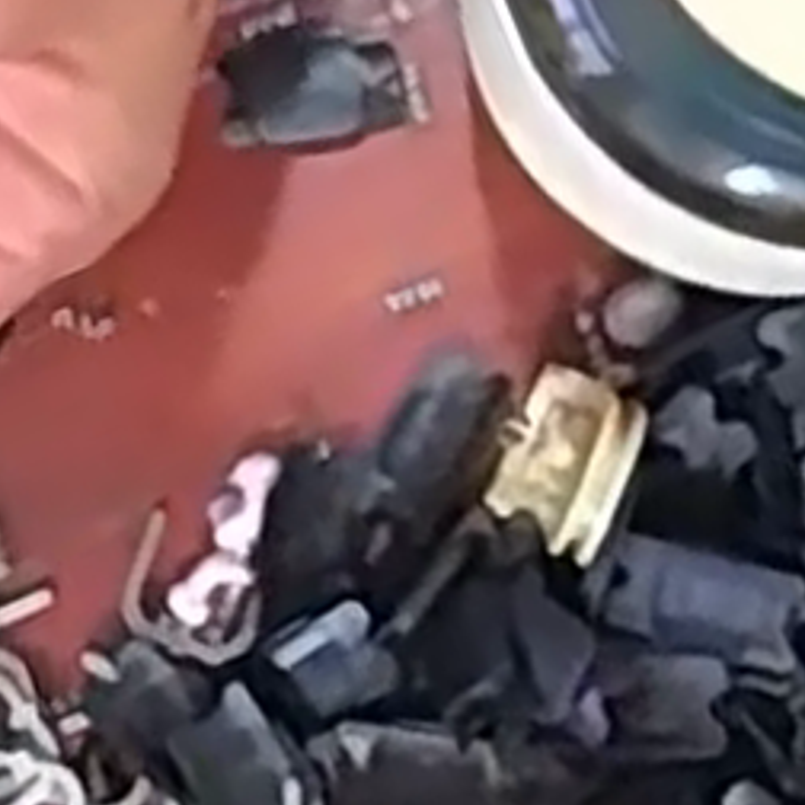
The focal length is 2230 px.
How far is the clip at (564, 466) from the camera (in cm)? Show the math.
Endpoints: (608, 382), (542, 547)
Real size ≈ 2.3 cm
Apparent size = √((608 − 542)² + (547 − 382)²) = 178 px
Depth = focal length × real size / apparent size = 2230 × 2.3 / 178 = 28.8 cm
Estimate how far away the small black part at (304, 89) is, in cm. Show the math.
Endpoints: (218, 85), (412, 85)
Real size ≈ 2.6 cm
Apparent size = 412 − 218 = 194 px
Depth = focal length × real size / apparent size = 2230 × 2.6 / 194 = 29.9 cm
